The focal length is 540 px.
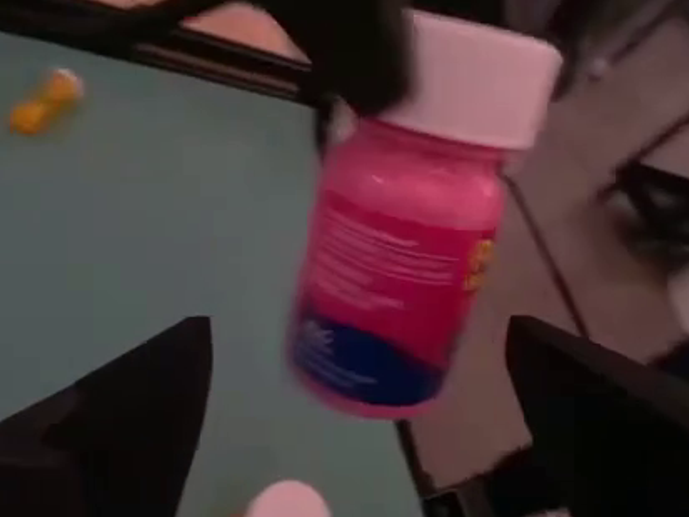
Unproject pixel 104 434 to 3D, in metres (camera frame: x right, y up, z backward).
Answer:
(-0.029, -0.021, -0.063)

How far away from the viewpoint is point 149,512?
0.077m

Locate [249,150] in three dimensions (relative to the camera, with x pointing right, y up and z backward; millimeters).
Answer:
(-91, 102, -505)

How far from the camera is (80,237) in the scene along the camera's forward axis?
14.86 inches

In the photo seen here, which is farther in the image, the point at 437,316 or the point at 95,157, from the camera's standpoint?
the point at 95,157

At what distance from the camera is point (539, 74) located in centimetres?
10.7

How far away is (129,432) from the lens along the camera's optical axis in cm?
6.9

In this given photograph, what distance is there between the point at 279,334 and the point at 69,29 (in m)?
0.330

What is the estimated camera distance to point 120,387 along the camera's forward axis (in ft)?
0.238

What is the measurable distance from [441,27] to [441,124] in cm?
1.8

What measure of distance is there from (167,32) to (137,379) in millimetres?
503

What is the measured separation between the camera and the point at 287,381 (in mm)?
400

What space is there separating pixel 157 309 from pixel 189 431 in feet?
1.005

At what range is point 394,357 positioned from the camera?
0.117 metres

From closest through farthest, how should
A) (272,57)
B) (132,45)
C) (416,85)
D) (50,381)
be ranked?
(416,85)
(50,381)
(132,45)
(272,57)

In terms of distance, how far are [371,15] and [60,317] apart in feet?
1.051

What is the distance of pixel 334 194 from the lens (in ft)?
0.380

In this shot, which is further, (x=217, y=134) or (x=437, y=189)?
(x=217, y=134)

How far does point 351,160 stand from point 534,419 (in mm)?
61

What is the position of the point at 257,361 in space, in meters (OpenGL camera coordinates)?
(-0.064, -0.075, -0.396)

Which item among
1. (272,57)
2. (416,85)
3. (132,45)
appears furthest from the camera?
(272,57)

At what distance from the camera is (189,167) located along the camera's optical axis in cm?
46.0

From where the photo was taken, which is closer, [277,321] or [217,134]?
[277,321]
